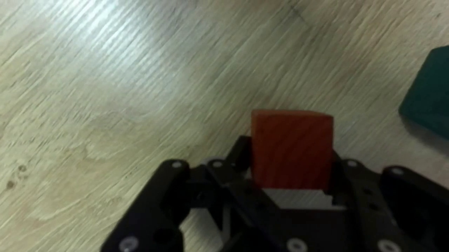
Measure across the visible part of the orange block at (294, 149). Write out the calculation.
Actual span ≈ 4.1 cm
Edge pixels: (251, 148), (333, 151)
Apparent span = √((333 - 251)² + (151 - 148)²) = 82 px
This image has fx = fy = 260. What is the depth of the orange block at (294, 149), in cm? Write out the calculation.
Distance = focal length · actual span / apparent span = 260 · 4.1 / 82 = 13.0 cm
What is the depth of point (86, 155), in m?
0.15
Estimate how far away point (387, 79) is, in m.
0.17
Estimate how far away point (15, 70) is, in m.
0.14
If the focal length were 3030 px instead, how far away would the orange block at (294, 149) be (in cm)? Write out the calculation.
Distance = focal length · actual span / apparent span = 3030 · 4.1 / 82 = 151.5 cm
